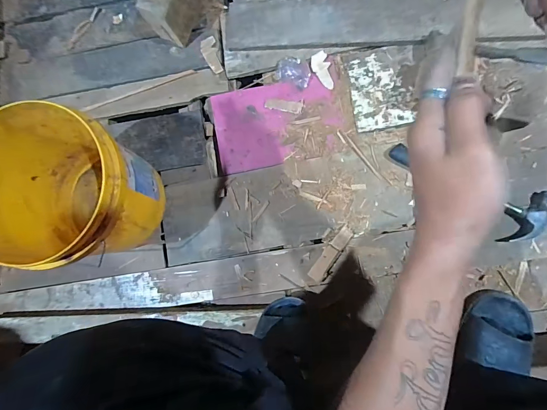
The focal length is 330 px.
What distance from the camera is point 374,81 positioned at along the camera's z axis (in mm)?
697

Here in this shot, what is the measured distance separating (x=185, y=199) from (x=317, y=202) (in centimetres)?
30.1

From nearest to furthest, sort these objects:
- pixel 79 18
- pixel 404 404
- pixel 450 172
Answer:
1. pixel 450 172
2. pixel 404 404
3. pixel 79 18

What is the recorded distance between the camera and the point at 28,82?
0.766 metres

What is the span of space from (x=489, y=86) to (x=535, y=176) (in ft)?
0.699

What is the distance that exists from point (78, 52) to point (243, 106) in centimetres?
43.1

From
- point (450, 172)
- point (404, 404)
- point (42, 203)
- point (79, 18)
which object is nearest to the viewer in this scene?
point (450, 172)

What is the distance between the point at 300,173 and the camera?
0.706m

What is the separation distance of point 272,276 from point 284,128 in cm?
32.3

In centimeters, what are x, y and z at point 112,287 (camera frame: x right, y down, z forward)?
(-36.3, 18.7, 73.2)

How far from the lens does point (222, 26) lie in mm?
736

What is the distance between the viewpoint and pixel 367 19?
27.17 inches

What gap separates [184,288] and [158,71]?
49.3 cm

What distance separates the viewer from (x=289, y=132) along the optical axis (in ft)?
2.336

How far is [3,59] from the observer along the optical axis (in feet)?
2.547

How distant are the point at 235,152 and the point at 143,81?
0.274m

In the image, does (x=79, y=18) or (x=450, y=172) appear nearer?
(x=450, y=172)

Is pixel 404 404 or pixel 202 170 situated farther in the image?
pixel 202 170

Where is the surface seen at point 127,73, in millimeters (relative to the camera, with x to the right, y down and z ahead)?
(-342, -307, 762)

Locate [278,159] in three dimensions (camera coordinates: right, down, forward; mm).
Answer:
(10, -101, 718)

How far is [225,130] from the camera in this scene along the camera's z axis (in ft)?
2.400

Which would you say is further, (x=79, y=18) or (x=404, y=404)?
(x=79, y=18)

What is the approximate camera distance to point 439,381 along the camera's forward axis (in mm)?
257
